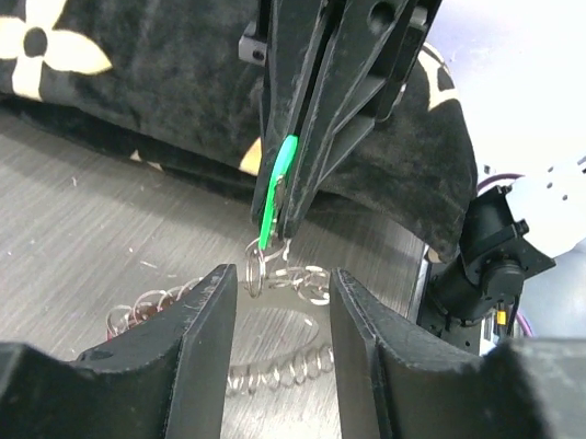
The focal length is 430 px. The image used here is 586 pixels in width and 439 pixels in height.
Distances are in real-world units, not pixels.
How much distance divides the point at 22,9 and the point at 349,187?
0.346 m

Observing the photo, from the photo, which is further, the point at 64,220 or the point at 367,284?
the point at 367,284

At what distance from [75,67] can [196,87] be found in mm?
117

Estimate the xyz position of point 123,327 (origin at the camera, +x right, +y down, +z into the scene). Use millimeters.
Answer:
(-152, 97, 380)

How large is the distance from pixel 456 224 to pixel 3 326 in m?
0.403

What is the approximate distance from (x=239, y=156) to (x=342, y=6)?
27.9cm

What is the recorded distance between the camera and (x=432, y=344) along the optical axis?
0.081 meters

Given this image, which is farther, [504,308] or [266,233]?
[504,308]

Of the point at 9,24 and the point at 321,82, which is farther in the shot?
the point at 9,24

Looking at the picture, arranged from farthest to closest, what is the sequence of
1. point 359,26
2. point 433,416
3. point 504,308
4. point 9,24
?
point 504,308, point 9,24, point 359,26, point 433,416

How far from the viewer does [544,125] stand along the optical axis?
64.4cm

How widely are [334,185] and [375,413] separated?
0.319 metres

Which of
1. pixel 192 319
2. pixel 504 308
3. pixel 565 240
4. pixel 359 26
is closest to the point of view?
pixel 192 319

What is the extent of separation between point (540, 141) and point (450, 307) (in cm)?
36.1

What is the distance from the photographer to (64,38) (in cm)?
39.7

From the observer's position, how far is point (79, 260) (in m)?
0.412

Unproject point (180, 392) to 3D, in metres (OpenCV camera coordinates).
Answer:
(-0.019, 0.029, 0.071)

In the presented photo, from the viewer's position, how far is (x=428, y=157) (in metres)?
0.384

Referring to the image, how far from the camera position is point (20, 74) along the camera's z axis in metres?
0.409

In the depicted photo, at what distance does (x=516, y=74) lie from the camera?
24.14 inches

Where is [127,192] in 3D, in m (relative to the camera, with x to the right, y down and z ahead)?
(-0.186, -0.031, 0.481)

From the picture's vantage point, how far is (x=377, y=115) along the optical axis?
19.8cm

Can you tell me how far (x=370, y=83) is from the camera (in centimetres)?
17.5
